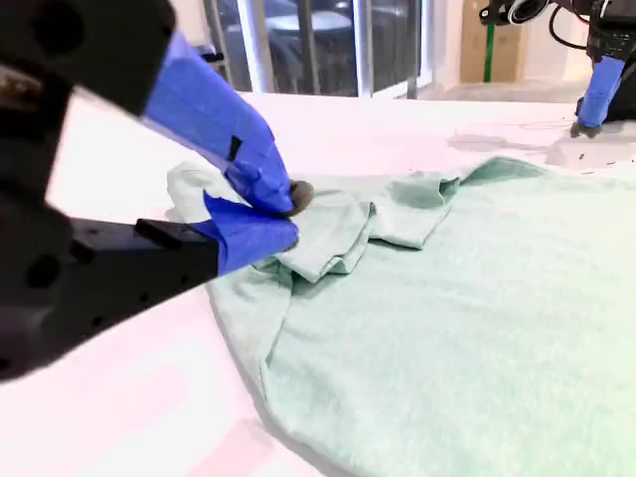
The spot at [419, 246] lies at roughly 211 mm from the camera.
